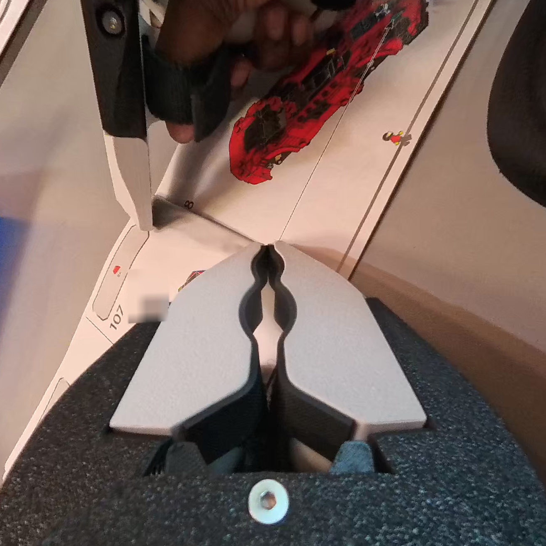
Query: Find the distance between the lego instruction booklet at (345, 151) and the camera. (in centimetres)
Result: Roughly 14.3 cm
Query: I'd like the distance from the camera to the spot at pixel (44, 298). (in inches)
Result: Roughly 8.6 in
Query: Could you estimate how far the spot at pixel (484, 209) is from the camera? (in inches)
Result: Roughly 4.5 in
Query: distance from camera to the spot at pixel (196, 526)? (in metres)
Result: Roughly 0.048 m
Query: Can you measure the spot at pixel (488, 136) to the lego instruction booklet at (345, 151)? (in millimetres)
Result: Roughly 52 mm
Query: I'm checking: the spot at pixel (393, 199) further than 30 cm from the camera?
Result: Nope
